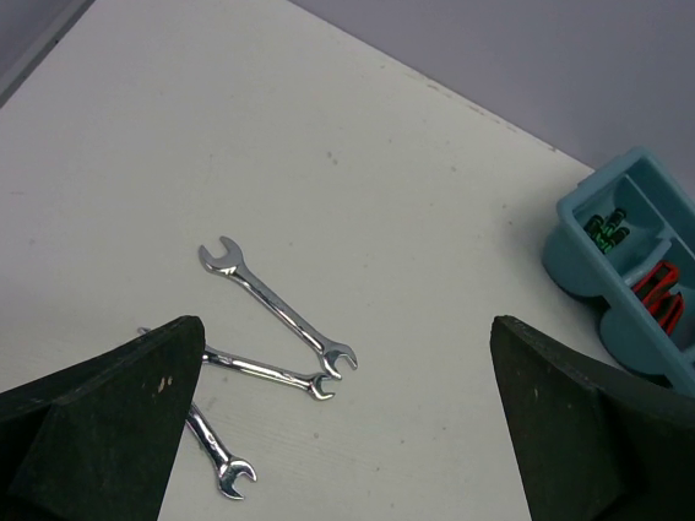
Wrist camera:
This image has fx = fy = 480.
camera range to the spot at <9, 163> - 16.4 inches.
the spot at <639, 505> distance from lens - 2.7 inches.
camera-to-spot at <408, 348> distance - 19.2 inches.
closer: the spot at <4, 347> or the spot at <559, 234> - The spot at <4, 347>.
